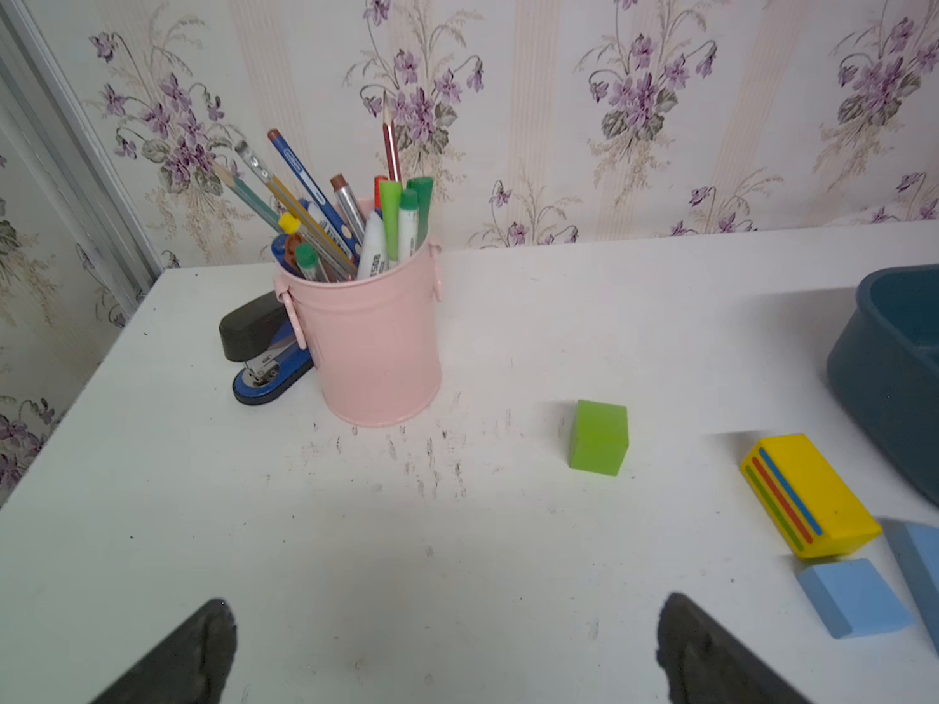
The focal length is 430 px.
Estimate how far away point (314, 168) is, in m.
0.41
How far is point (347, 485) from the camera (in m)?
0.27
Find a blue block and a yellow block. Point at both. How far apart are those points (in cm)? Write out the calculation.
Blue block: pixel (859, 607), depth ≈ 19.9 cm
Yellow block: pixel (821, 517), depth ≈ 21.4 cm
Gap across the image ≈ 3.5 cm
Depth gap = 21.4 − 19.9 = 1.5 cm
Distance = √(gap across the image² + depth gap²) = √(3.5² + 1.5²) = 3.8 cm
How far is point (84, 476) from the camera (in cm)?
28.6
